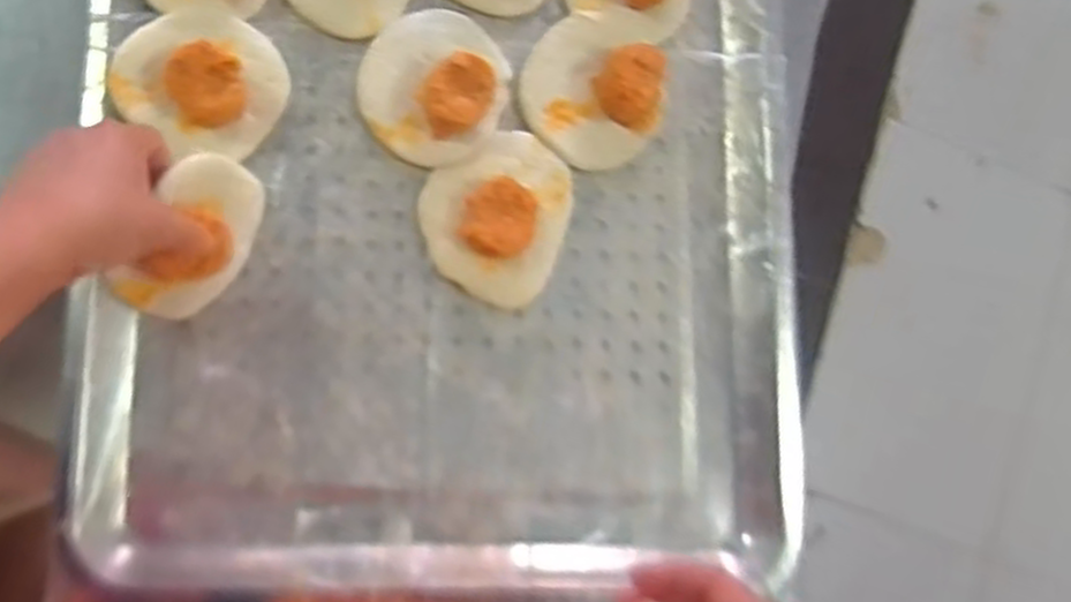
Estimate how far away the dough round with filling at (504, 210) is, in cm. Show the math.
Edges: (503, 130), (503, 311)
Actual span ≈ 9.8 cm
Apparent span = 311 - 130 = 181 px
Focal length ≈ 870 px
Distance = focal length * actual span / apparent span = 870 * 9.8 / 181 = 47.1 cm
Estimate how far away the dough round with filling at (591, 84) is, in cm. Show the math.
Edges: (587, 16), (587, 172)
Actual span ≈ 8.8 cm
Apparent span = 172 - 16 = 156 px
Distance = focal length * actual span / apparent span = 870 * 8.8 / 156 = 49.1 cm
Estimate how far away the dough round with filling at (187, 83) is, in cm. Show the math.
Edges: (105, 83), (291, 83)
Actual span ≈ 9.9 cm
Apparent span = 291 - 105 = 186 px
Distance = focal length * actual span / apparent span = 870 * 9.9 / 186 = 46.3 cm
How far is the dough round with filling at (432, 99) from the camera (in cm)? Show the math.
Edges: (430, 9), (430, 169)
Actual span ≈ 8.8 cm
Apparent span = 169 - 9 = 160 px
Distance = focal length * actual span / apparent span = 870 * 8.8 / 160 = 47.9 cm
